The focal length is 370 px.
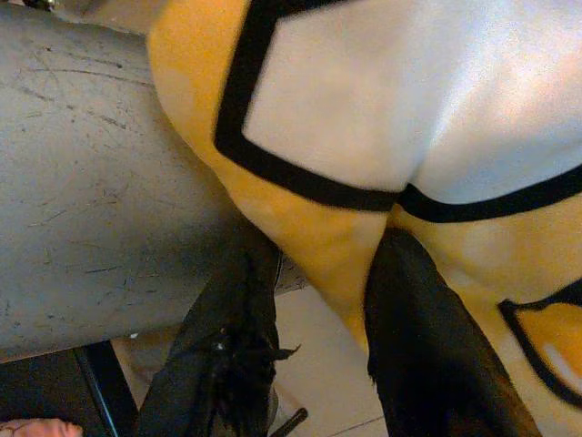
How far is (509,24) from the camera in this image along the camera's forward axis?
0.201 ft

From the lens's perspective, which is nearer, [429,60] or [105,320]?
[429,60]

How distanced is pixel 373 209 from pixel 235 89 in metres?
0.035

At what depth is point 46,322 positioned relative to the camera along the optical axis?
0.082 m

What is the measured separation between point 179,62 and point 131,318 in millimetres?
63

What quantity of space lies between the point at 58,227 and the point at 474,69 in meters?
0.085

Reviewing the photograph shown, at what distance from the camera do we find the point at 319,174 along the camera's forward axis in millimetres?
70

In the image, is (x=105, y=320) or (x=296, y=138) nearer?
(x=296, y=138)

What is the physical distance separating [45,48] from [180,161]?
3.2 cm

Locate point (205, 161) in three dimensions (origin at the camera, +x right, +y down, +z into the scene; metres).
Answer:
(-0.017, -0.011, 0.075)

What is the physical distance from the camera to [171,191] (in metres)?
0.082

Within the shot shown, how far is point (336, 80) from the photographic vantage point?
0.210ft

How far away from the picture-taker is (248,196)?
75 mm

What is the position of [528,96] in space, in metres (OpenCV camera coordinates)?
(0.042, -0.021, 0.065)

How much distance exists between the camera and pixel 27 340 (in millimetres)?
83

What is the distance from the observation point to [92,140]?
73 mm

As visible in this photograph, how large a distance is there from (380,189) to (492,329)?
0.053 m

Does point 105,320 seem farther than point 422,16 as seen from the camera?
Yes

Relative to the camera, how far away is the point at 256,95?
0.064 m

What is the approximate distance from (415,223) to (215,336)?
0.049 m

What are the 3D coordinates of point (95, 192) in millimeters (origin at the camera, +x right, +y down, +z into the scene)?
(-40, -5, 76)
